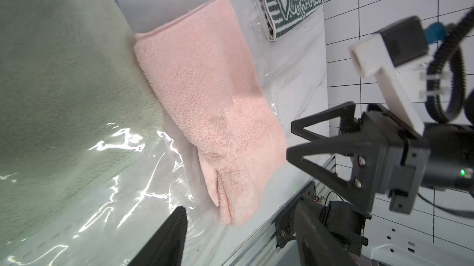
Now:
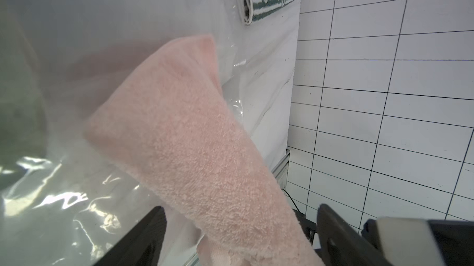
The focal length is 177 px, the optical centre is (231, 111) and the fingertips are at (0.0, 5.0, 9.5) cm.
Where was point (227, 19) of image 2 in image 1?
[255, 40]
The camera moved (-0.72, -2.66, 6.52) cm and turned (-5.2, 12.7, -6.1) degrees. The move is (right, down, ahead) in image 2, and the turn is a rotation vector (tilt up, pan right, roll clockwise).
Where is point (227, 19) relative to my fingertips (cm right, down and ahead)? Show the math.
Same point in image 1: (255, 40)
Lens distortion: small
Corrected for the turn = (255, 40) rotated by (5.2, -12.7, 6.1) degrees = (224, 22)
Disparity in x = 224 − 227 = -3 px, too small to triangulate
Depth ≈ 27.1 cm
Right of the camera ≈ -0.7 cm
Down from the camera ≈ -13.3 cm
From the fingertips = (right, down, depth) − fingertips = (-0.7, -13.3, 27.1) − (0.0, 5.0, 9.5) = (-0.7, -18.3, 17.6) cm
Is that point where the fingertips would close? no
